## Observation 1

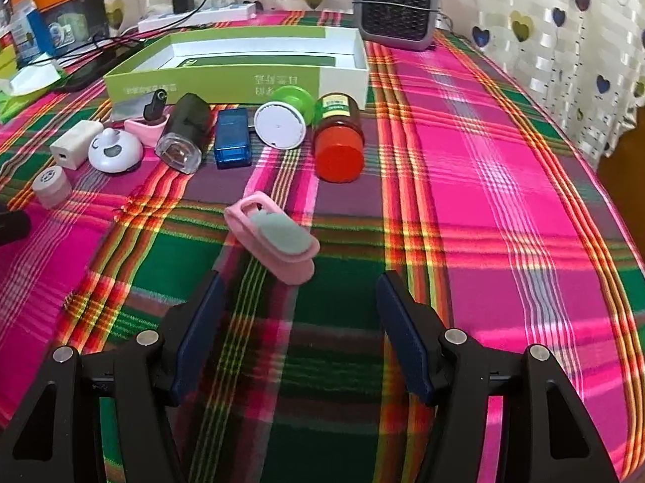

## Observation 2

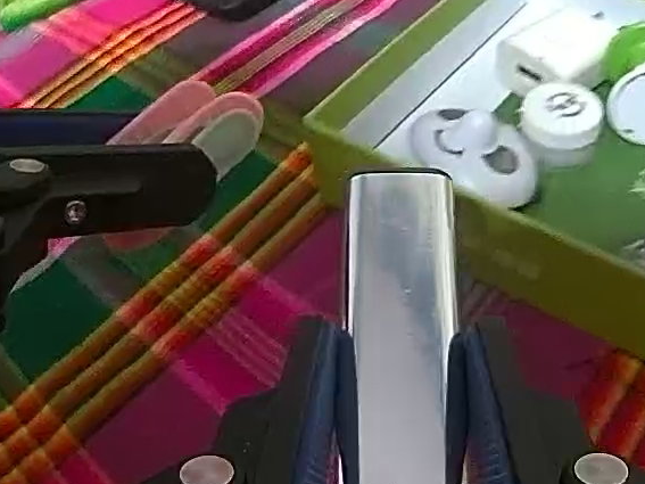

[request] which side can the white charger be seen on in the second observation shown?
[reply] Right.
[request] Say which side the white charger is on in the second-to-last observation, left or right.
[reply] Left.
